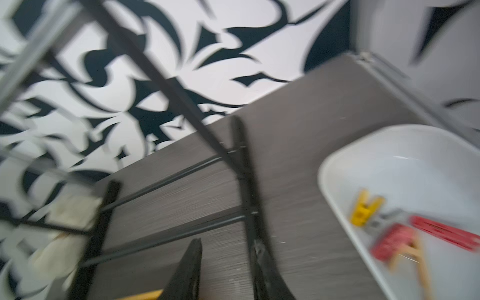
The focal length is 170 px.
Taken left-right from the claw, the yellow clothespin at (364, 210) is located 19.8cm to the right.
